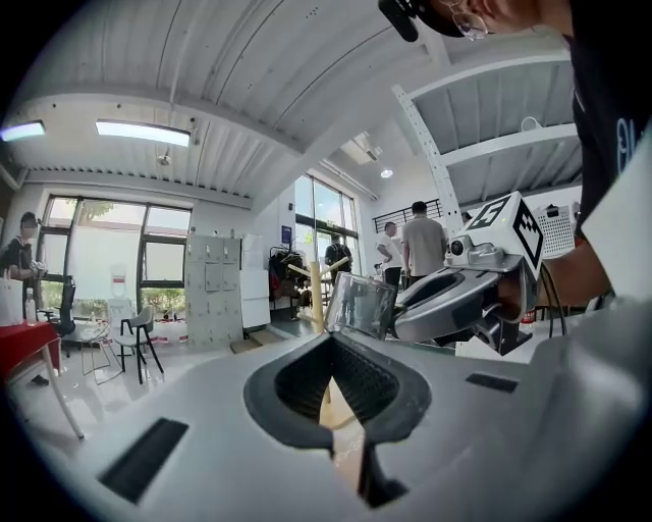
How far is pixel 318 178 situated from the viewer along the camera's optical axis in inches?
215.75

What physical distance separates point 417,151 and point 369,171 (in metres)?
2.146

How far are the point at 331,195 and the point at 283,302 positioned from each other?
456.3cm

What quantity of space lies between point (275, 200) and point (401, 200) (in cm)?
523.5

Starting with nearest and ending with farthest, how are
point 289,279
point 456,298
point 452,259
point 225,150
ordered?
point 456,298
point 452,259
point 225,150
point 289,279

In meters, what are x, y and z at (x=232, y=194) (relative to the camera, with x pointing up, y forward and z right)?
(1.361, 2.871, -2.079)

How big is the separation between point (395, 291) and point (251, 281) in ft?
9.498

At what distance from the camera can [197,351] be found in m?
1.723

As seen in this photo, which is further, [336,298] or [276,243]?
[276,243]

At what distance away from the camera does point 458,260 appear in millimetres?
143

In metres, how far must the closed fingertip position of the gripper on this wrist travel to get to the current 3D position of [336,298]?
0.022

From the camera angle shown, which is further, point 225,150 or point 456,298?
point 225,150

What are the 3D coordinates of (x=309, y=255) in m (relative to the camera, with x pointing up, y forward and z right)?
(0.051, 4.659, -0.602)

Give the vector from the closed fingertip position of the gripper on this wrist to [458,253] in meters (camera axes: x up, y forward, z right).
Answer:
(0.057, 0.032, 0.138)

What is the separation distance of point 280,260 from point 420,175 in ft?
20.582

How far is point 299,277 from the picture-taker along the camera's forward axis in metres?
3.337

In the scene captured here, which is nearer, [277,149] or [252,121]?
[252,121]

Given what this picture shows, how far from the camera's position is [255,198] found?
10.129 feet

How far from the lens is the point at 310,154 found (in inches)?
72.89

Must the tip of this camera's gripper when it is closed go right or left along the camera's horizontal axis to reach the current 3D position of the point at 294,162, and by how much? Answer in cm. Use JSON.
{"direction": "left", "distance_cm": 50.3}

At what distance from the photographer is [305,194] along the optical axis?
16.054 ft

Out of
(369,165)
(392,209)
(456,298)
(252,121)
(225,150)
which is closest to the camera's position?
(456,298)

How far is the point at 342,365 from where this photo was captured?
0.090 meters

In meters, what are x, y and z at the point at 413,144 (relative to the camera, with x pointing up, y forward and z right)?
(4.078, 4.391, 3.039)

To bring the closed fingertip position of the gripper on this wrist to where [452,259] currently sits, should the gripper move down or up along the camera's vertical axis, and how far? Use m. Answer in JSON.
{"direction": "up", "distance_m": 0.050}

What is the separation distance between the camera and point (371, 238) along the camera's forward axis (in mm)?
6871

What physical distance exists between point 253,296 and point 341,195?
217.10 inches
